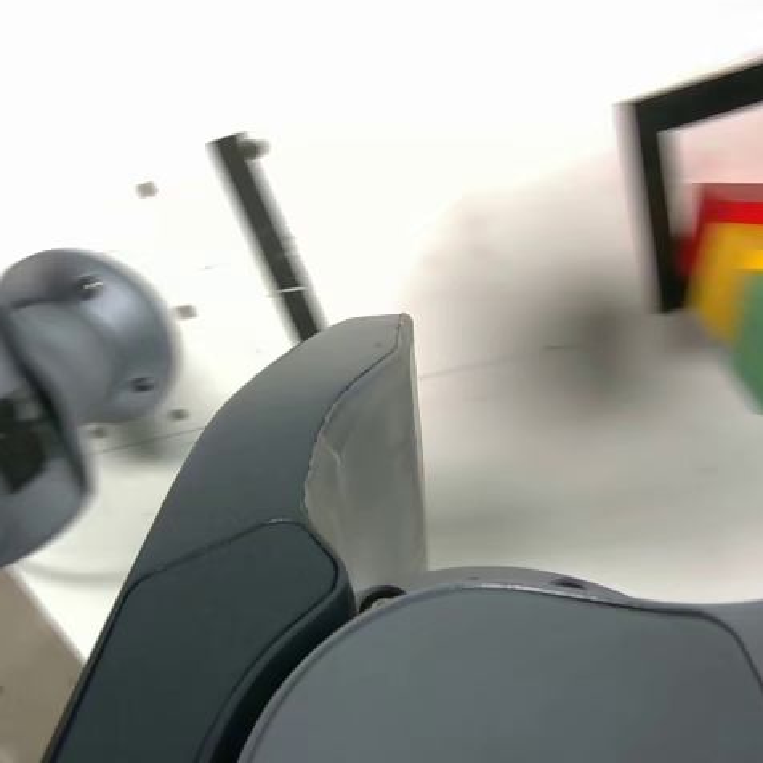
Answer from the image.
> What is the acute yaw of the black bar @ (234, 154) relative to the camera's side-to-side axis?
about 69°
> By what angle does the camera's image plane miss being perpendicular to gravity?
about 29°
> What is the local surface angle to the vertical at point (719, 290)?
about 0°
